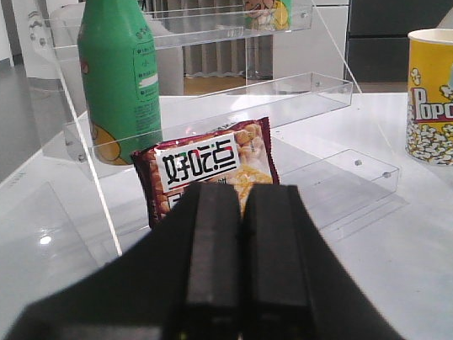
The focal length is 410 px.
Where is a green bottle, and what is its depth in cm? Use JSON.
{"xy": [119, 62], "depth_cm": 35.1}
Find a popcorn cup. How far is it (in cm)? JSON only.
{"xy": [441, 97], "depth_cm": 54.9}
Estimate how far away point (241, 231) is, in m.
0.093
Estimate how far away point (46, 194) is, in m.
0.536
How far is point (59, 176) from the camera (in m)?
0.584
